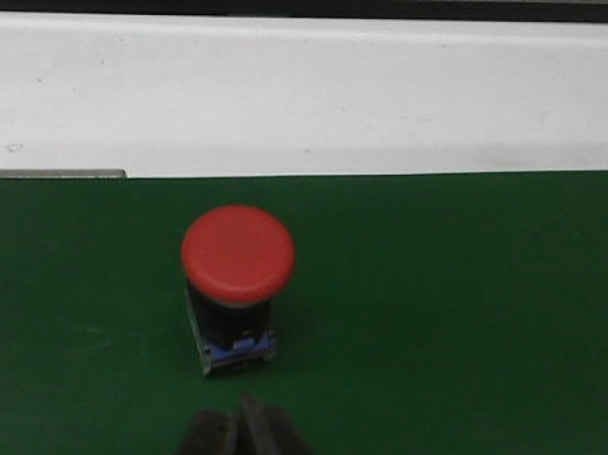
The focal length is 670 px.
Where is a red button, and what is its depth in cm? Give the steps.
Pixel: (238, 250)
Endpoints: (182, 254), (293, 254)
Size in pixels = 293 − 182 = 111 px
Real size ≈ 3.8 cm
Depth = focal length × real size ÷ size in pixels = 670 × 3.8 ÷ 111 = 22.9 cm
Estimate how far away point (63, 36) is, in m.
0.463
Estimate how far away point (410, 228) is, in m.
0.326
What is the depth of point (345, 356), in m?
0.295
